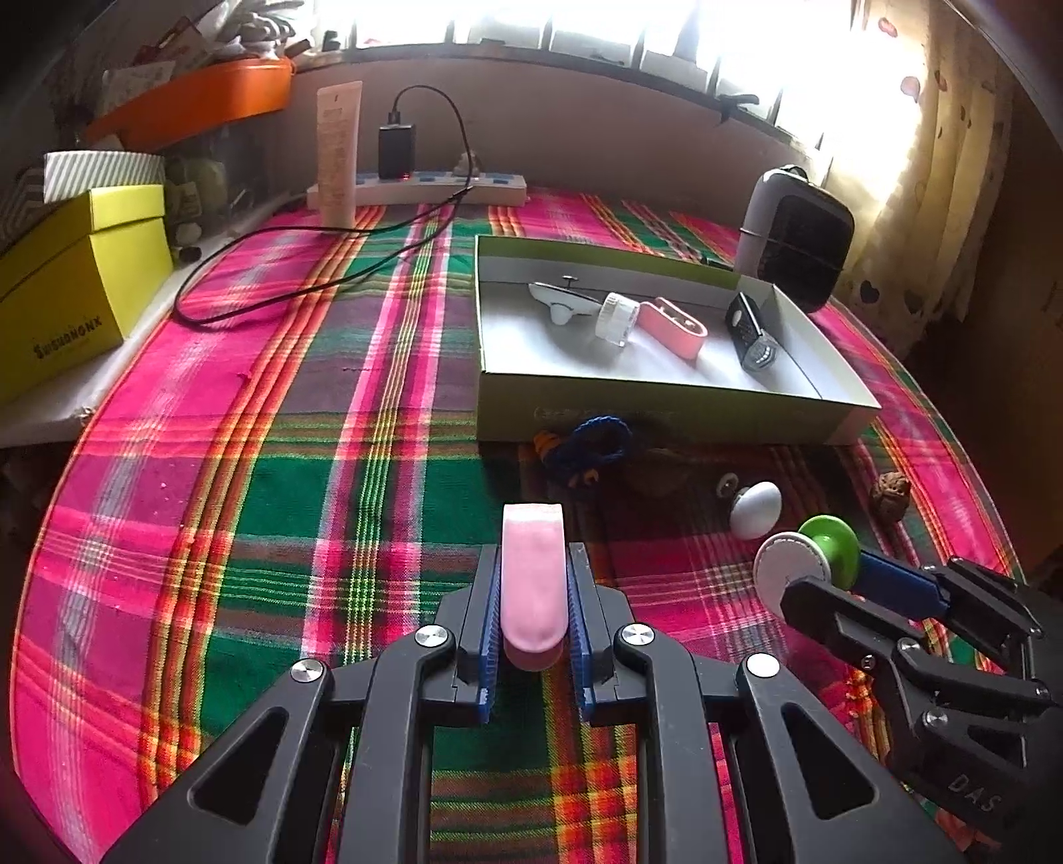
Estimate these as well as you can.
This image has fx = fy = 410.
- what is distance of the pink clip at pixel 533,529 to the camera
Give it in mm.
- Its depth is about 114 millimeters.
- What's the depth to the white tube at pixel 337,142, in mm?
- I'd estimate 247 millimeters.
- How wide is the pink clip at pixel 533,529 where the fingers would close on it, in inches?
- Somewhere near 0.7 inches.
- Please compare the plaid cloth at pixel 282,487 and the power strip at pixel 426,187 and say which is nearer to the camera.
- The plaid cloth is nearer the lens.
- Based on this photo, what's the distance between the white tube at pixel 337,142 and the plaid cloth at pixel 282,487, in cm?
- About 30.5 centimeters, straight-line.
